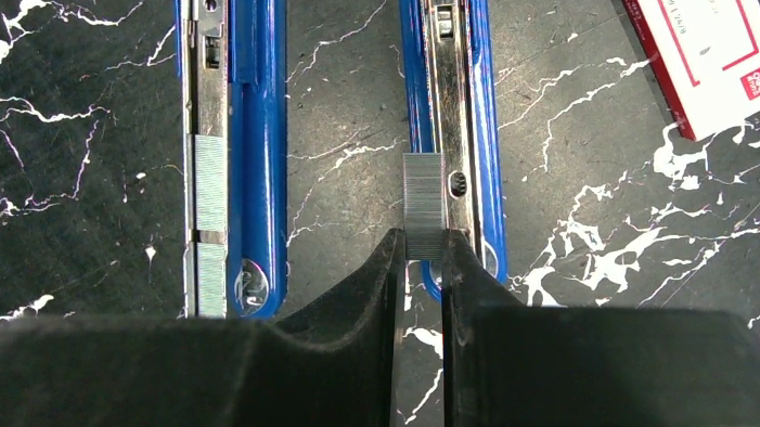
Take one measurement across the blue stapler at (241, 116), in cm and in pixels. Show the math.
Physical size ≈ 3.6 cm
Opposite edges: (183, 119), (286, 115)
Size in pixels = √((286 - 183)² + (119 - 115)²) = 103 px
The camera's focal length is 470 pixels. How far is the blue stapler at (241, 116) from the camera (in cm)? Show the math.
Depth = focal length × physical size / size in pixels = 470 × 3.6 / 103 = 16.4 cm
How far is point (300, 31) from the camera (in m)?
0.18
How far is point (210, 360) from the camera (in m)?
0.03
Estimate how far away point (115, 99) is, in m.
0.19
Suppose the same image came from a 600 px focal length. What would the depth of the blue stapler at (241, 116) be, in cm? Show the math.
Depth = focal length × physical size / size in pixels = 600 × 3.6 / 103 = 21.0 cm
